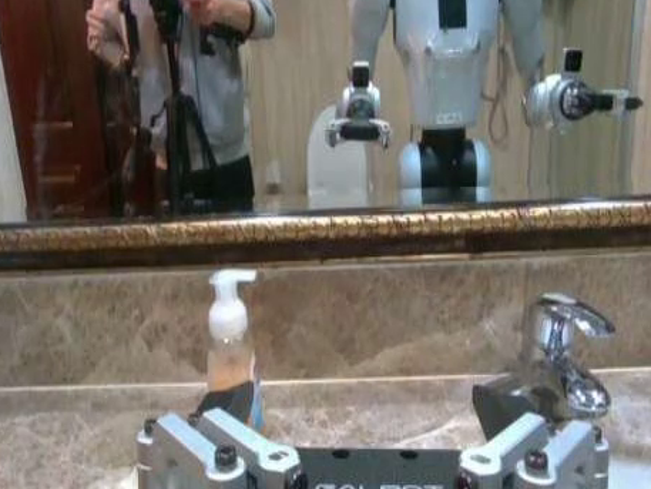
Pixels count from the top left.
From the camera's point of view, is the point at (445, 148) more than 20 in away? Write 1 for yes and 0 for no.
1
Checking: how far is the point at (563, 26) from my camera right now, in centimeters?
The camera sees the point at (563, 26) at a depth of 252.9 cm.
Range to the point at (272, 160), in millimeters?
Looking through the camera, the point at (272, 160) is about 2783 mm away.
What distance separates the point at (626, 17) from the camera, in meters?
The point at (626, 17) is at a depth of 2.007 m.
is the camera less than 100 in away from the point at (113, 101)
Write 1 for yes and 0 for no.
1
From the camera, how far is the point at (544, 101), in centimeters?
The point at (544, 101) is at a depth of 109.1 cm.
